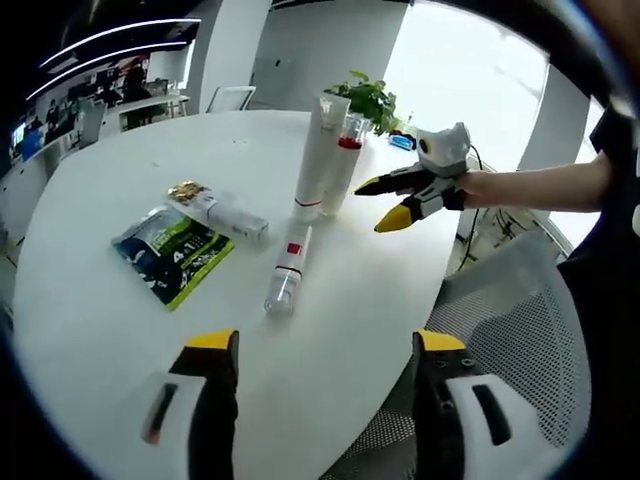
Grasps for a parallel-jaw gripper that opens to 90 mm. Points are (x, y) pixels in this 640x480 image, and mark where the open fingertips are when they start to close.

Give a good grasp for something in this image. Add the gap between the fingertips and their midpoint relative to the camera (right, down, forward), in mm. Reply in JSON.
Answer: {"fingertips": [[269, 262], [311, 274]], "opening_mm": 51, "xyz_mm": [-39, 34, 240]}

